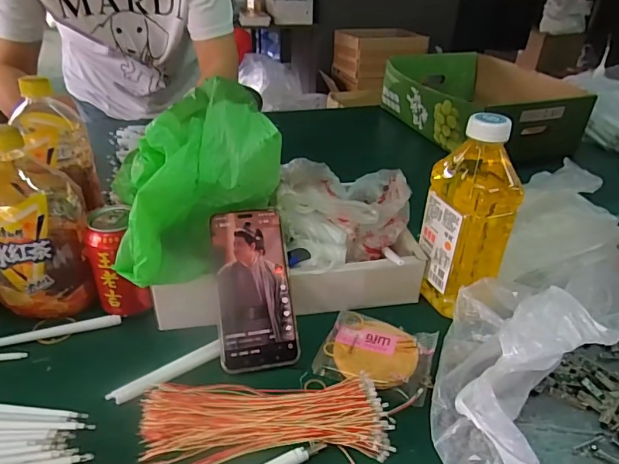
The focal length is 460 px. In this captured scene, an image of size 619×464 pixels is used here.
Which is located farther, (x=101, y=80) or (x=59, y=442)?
(x=101, y=80)

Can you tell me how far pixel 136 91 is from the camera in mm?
1098

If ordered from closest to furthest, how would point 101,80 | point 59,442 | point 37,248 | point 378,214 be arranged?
point 59,442 → point 37,248 → point 378,214 → point 101,80

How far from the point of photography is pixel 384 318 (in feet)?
1.732

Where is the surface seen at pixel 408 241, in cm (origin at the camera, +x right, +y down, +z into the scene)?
(12.0, 1.2, 55.6)

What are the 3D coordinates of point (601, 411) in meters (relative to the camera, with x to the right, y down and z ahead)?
(0.269, 0.165, 0.425)

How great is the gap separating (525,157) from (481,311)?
0.657 m

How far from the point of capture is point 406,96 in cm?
105.5

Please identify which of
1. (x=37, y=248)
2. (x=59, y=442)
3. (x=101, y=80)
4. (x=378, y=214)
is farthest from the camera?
(x=101, y=80)

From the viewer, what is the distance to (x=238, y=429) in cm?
38.9

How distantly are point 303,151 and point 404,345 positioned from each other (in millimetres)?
1019

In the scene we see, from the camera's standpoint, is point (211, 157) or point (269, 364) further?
point (269, 364)

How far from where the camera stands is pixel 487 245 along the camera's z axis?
50.5cm

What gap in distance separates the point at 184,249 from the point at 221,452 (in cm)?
20.4

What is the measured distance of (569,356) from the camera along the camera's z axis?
48.6cm

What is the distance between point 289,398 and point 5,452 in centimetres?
22.8

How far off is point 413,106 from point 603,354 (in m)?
0.691

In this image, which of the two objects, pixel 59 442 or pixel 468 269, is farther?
pixel 468 269

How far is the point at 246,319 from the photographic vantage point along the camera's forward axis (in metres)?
0.460

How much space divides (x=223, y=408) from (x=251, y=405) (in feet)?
0.079

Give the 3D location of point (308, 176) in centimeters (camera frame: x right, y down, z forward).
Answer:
(-0.1, -6.8, 55.9)

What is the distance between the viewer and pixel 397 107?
3.652ft

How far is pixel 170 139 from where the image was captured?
400mm
